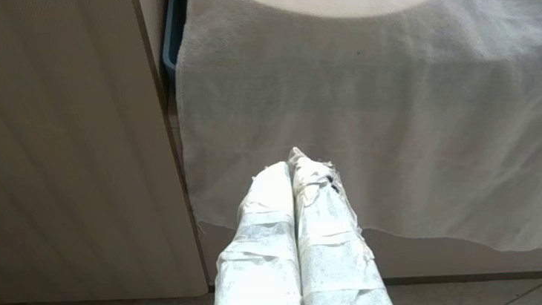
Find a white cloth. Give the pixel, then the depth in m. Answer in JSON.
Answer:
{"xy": [444, 116], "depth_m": 0.406}

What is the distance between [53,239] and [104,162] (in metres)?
0.172

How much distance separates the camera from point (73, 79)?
33.4cm

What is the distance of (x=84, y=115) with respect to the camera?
1.193 feet

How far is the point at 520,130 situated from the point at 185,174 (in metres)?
0.299

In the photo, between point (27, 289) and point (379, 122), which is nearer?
point (379, 122)

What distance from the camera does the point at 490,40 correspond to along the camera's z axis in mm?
380

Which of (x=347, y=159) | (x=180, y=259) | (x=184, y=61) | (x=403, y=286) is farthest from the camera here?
(x=403, y=286)

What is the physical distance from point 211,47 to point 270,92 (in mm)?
56

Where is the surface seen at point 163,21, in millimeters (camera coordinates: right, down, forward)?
(-82, -100, 377)

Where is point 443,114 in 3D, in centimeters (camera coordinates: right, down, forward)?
(14.2, -3.0, 40.6)

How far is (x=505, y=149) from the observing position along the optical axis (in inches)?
17.54

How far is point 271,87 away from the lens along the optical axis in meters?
0.374

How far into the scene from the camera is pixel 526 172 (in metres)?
0.472

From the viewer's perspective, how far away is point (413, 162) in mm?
450

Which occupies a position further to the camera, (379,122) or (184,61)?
(379,122)

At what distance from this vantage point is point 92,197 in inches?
17.98

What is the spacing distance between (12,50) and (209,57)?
13.0 cm
